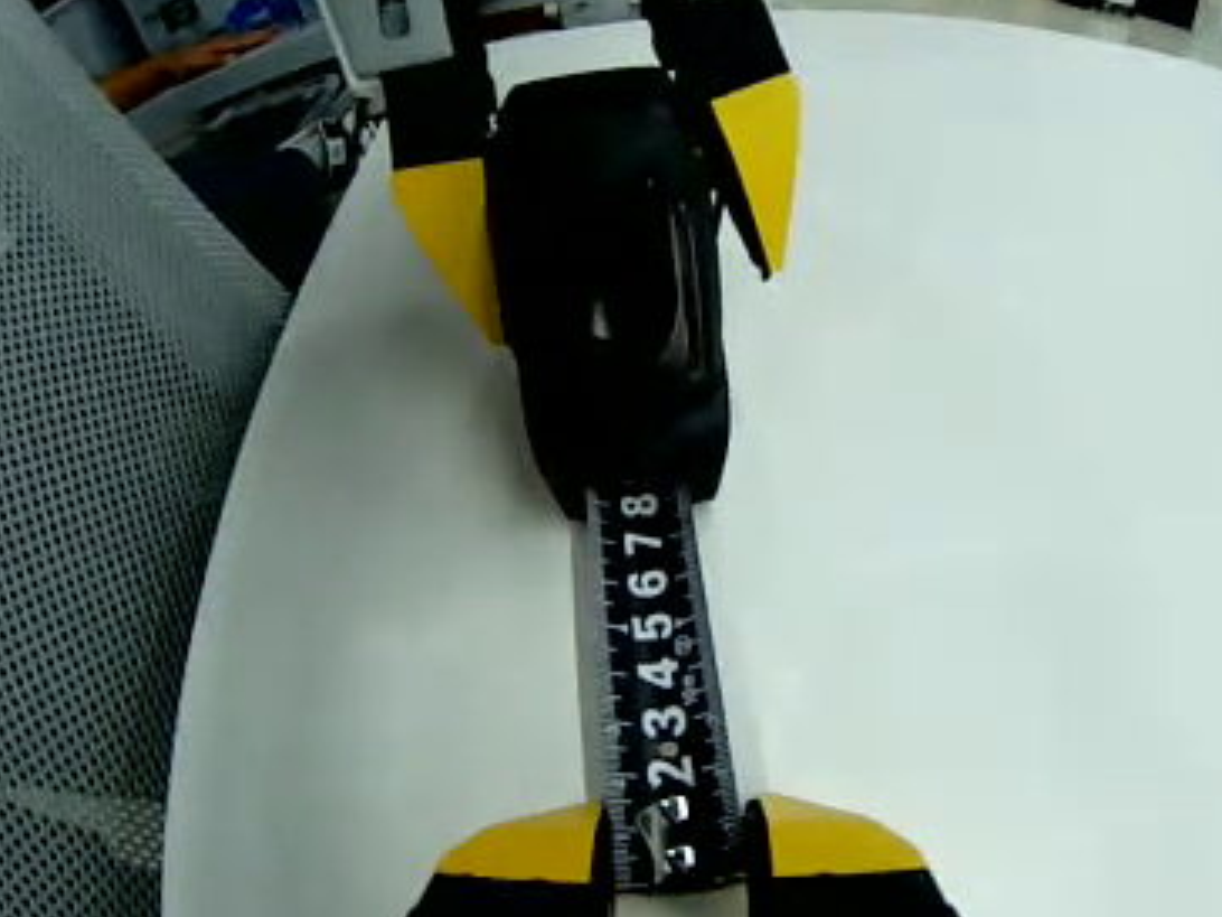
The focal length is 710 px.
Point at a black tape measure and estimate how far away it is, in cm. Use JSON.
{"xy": [669, 797], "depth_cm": 11.1}
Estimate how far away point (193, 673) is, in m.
0.142
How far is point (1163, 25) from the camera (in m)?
2.891
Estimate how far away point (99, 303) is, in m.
0.165
